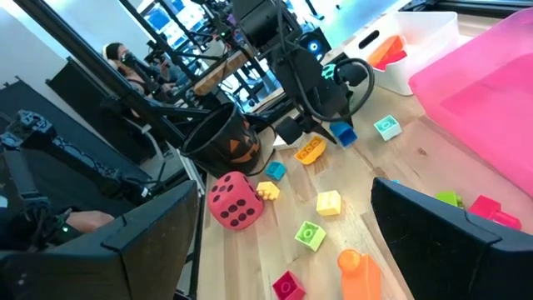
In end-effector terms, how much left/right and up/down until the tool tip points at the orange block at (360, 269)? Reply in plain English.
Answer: Slide 94 mm right and 174 mm down.
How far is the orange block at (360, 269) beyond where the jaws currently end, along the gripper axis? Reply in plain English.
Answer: 136 mm.
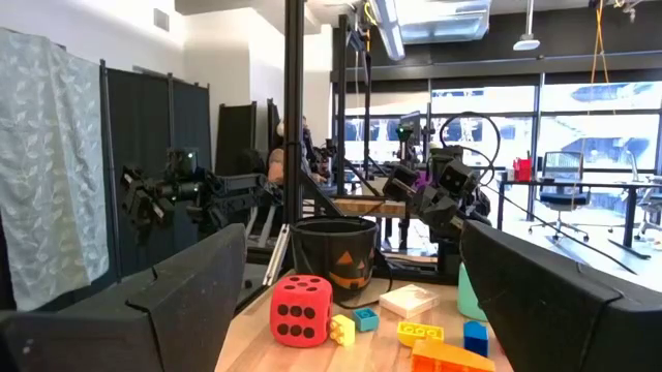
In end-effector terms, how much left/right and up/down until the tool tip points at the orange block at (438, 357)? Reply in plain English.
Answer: Slide 121 mm right and 287 mm down.
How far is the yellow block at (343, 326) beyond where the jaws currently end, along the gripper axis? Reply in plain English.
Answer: 289 mm.
